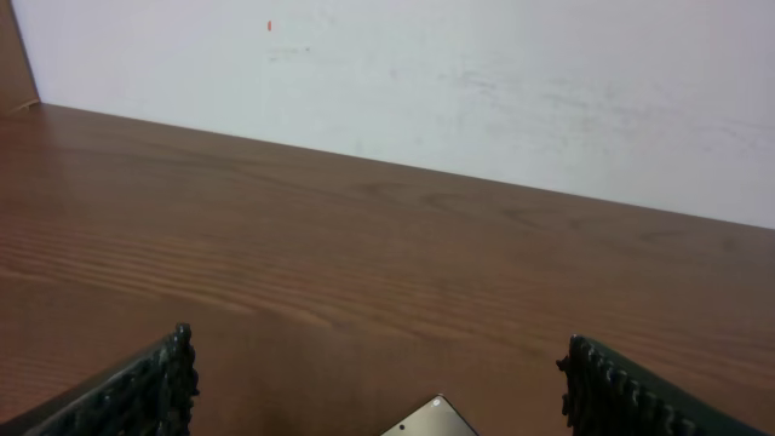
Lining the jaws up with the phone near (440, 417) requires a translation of 1 inch to the right and 6 inches down.
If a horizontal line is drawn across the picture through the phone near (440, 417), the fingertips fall above it.
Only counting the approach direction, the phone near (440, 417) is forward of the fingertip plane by 4 inches.
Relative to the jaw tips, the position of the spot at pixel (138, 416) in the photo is lower.
